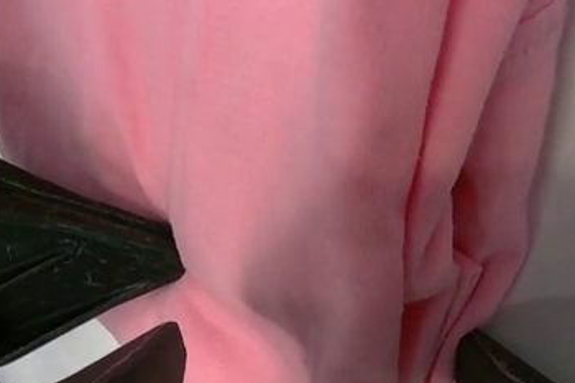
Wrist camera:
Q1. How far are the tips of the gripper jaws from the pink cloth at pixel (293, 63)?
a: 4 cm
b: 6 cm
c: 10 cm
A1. b

